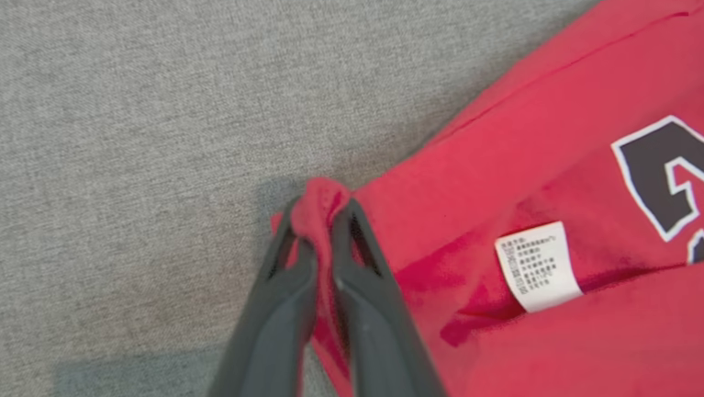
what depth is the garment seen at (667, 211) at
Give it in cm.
17.7 cm
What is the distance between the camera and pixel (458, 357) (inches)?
6.2 in
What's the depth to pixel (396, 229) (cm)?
13.7 cm
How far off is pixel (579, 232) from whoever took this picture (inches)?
6.7 in
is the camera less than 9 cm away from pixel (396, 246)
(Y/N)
N
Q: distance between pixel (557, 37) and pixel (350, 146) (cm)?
8.5 cm
